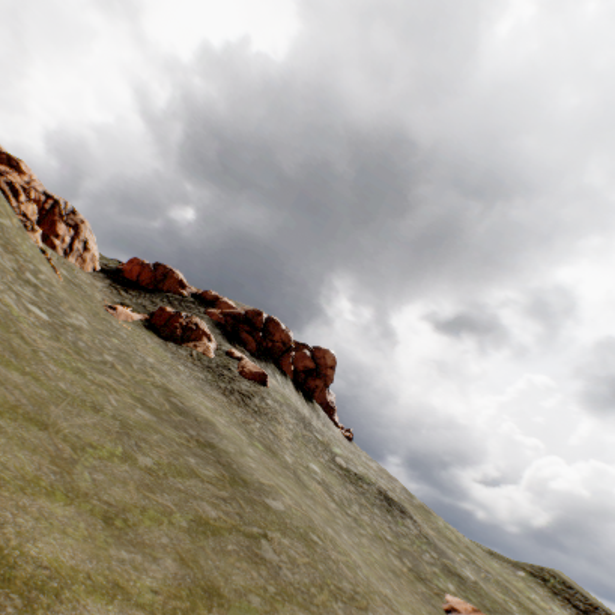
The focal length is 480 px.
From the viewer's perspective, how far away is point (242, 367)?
41.7 meters

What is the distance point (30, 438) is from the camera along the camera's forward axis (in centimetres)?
1252

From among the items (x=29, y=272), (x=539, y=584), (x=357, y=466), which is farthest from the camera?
(x=539, y=584)

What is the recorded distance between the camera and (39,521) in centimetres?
950

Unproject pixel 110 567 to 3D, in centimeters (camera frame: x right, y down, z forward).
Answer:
(-438, 581, 989)

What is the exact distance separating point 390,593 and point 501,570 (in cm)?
3773

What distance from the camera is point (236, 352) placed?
44.0 m

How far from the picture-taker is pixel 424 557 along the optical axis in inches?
1261

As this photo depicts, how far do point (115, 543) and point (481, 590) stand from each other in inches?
1257

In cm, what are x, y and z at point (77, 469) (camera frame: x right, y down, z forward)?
(-648, 462, 1288)

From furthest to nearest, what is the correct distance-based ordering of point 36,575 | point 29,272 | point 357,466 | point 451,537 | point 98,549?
point 451,537
point 357,466
point 29,272
point 98,549
point 36,575

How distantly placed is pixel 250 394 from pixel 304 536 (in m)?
20.4

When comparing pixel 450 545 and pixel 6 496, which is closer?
pixel 6 496

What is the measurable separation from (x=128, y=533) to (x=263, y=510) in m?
7.70

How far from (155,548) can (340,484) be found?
80.4 feet

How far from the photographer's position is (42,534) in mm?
9123

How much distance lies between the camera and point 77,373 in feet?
66.2

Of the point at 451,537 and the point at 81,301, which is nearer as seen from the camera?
the point at 81,301

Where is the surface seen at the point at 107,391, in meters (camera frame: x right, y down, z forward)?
(-8.83, 3.84, 20.70)

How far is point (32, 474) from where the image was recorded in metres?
11.1

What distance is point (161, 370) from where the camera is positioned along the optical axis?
30.8m

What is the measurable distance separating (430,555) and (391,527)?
11.2 ft

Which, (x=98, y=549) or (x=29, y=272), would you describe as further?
(x=29, y=272)
